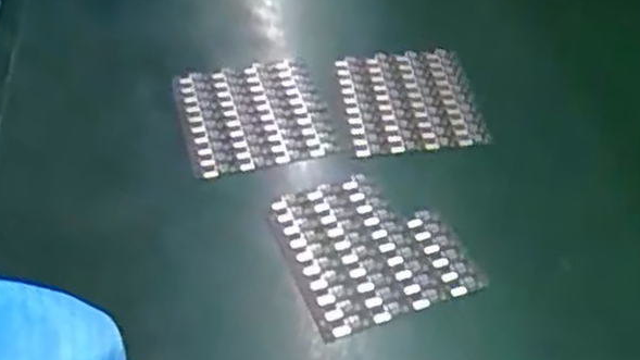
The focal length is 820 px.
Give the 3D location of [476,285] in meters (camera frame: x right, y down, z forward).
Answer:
(0.075, 0.050, 0.387)

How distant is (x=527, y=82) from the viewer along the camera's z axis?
0.719m

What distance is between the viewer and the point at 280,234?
1.380ft

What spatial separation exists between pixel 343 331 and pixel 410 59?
8.47 inches

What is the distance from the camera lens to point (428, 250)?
404 millimetres

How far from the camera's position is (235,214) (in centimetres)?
43.6

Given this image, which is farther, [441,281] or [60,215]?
[60,215]

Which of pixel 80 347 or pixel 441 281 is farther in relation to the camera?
pixel 441 281

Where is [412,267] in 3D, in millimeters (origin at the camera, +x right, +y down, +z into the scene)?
(45, 42, 398)

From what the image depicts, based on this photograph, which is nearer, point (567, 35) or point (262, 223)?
point (262, 223)

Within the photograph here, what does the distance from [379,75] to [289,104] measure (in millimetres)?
62

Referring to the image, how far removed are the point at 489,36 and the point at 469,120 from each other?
11.63 inches

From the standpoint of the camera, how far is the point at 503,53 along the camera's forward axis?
738 millimetres

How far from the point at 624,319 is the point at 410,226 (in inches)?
4.55

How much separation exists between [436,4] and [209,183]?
0.403 meters

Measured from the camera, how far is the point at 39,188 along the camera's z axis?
0.503m

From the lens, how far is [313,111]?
0.494m

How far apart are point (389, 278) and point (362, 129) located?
0.114 m

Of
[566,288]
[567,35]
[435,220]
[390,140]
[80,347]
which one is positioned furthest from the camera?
[567,35]

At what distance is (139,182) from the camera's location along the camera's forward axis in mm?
482

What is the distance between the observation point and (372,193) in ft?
1.436

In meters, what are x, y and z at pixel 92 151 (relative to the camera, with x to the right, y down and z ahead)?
(-0.136, -0.016, 0.526)

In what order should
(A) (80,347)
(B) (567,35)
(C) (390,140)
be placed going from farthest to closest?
(B) (567,35), (C) (390,140), (A) (80,347)
